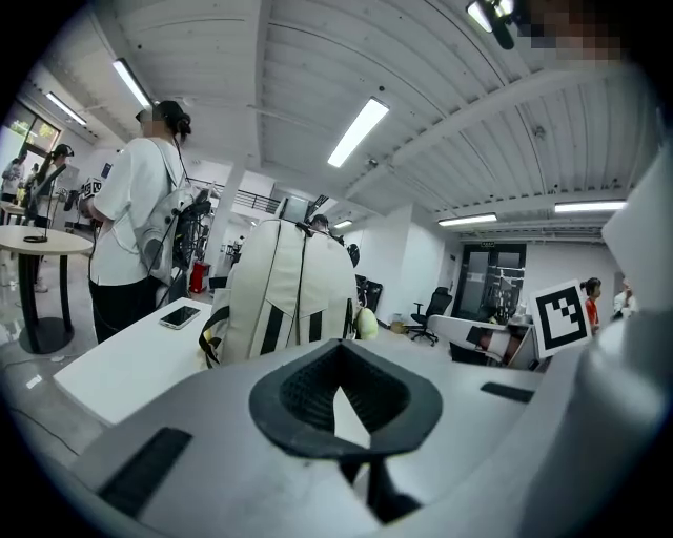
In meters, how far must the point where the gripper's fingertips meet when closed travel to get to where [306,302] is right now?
0.239

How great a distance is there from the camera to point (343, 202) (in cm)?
365.4

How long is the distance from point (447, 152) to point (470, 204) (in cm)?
159.6

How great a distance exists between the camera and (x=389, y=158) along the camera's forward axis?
2060 millimetres

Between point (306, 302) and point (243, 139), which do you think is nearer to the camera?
point (306, 302)

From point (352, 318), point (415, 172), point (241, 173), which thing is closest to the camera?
point (352, 318)

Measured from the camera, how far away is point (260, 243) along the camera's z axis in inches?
14.23

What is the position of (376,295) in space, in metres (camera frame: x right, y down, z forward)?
(0.901, 0.701, 3.535)

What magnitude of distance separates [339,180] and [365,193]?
2.246 ft

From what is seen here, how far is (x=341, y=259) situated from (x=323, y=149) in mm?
2679

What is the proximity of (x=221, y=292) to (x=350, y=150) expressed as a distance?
6.691 ft

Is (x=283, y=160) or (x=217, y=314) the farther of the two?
(x=283, y=160)

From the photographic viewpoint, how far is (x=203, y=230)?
2.384 meters

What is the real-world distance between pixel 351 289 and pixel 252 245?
272mm

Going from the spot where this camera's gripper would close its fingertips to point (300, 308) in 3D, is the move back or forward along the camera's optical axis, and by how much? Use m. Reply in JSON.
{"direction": "forward", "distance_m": 0.218}

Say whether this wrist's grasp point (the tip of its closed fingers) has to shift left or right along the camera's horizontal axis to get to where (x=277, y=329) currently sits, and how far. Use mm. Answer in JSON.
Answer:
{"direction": "left", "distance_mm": 128}

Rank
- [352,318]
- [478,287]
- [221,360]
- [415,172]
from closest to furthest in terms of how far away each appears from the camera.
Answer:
1. [221,360]
2. [352,318]
3. [415,172]
4. [478,287]

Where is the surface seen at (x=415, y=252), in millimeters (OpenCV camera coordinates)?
(1759, -282, 3353)

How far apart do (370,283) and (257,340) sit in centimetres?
367.3

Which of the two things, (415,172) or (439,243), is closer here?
(415,172)

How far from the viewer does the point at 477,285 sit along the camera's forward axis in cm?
366.6

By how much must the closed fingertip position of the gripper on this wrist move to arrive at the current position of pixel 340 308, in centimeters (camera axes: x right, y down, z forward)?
(-0.2, 5.2, 26.8)

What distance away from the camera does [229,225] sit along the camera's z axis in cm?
482.9

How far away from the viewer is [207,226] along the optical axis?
2.531m

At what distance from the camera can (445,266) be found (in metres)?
3.841

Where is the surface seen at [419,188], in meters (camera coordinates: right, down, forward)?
(1.557, -1.469, 2.677)

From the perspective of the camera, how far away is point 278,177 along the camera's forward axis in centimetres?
297.6
